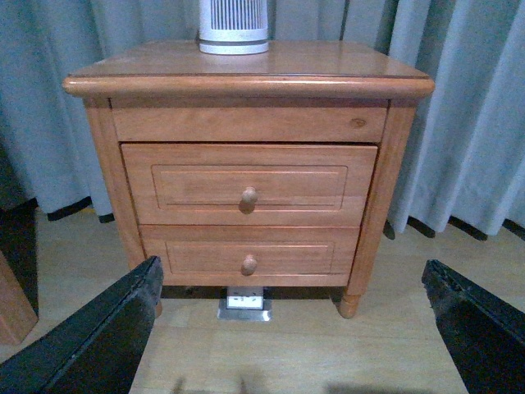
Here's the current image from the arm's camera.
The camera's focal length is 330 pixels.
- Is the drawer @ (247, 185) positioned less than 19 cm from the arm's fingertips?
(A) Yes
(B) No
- B
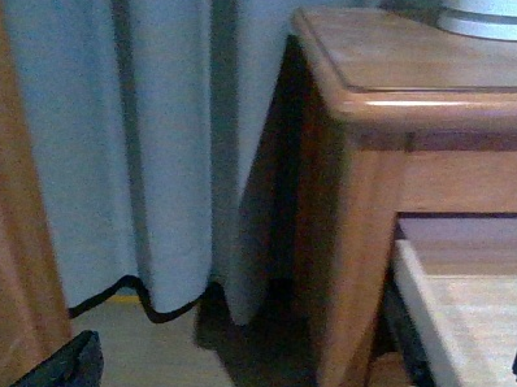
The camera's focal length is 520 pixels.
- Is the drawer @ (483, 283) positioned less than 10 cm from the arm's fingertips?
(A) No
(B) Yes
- A
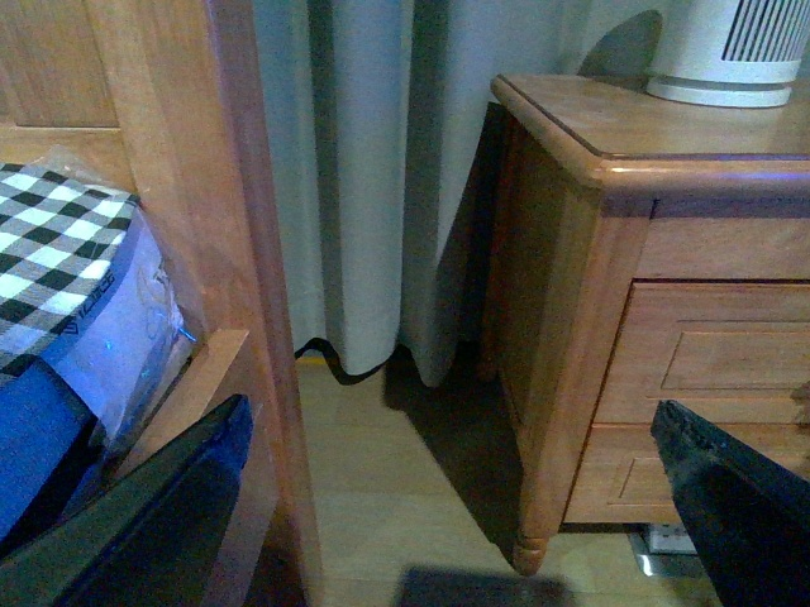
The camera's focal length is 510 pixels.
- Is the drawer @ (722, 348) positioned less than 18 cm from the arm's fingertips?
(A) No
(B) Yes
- A
